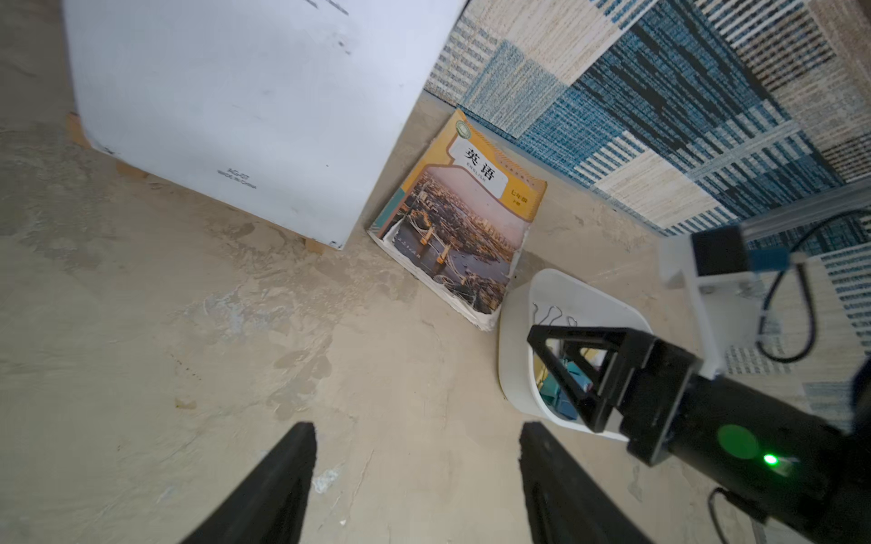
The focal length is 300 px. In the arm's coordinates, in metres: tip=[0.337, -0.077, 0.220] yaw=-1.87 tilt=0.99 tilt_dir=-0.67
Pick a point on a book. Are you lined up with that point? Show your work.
Book: pixel (452, 223)
Going straight down, the gripper lands at: (303, 422)
Offset right in the image ≈ 0.143 m
Offset up in the image ≈ 0.209 m
Image right, in the arm's axes = (cos(yaw), sin(yaw)) = (cos(-1.87), sin(-1.87)) = (-0.295, -0.956)
Image up, in the arm's axes = (-sin(yaw), cos(yaw)) = (0.956, -0.295)
Move = offset right · image right + offset up · image up = 0.143 · (-0.295, -0.956) + 0.209 · (0.956, -0.295) = (0.158, -0.198) m
Target = tip + move = (0.337, -0.077) + (0.158, -0.198) = (0.495, -0.275) m
Distance to move = √(0.158² + (-0.198)²) = 0.253 m
Lined up (within 0.02 m)? 0.253 ≥ 0.02, so no
